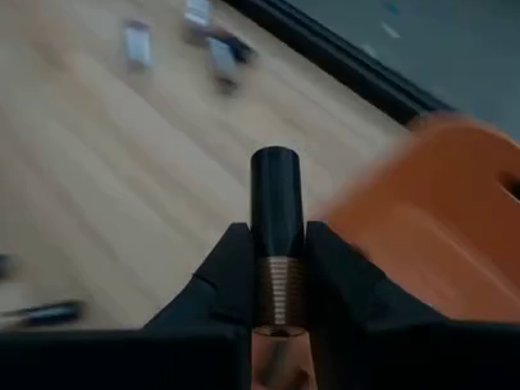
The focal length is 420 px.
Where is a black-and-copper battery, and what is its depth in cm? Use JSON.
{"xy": [62, 312], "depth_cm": 22.2}
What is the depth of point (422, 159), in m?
0.241
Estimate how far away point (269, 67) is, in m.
0.349
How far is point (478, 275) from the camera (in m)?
0.257
